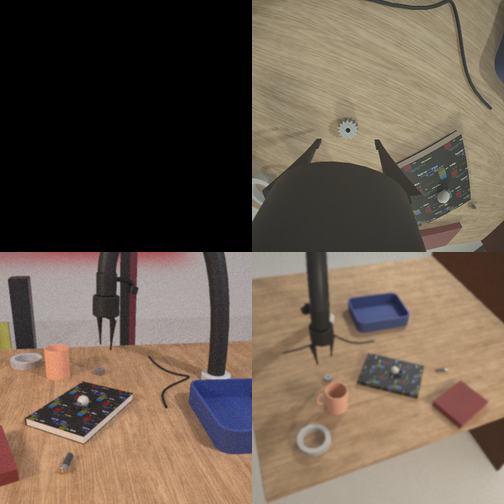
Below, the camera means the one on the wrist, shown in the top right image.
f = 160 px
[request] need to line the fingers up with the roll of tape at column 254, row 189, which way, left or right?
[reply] left
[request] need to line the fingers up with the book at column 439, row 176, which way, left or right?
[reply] right
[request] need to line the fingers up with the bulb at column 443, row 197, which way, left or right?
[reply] right
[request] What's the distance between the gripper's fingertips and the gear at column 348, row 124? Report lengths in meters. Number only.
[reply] 0.073
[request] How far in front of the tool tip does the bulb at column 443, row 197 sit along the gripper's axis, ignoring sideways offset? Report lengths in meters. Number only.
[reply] 0.051
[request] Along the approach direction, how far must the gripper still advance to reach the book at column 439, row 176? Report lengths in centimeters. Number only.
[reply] 7.4
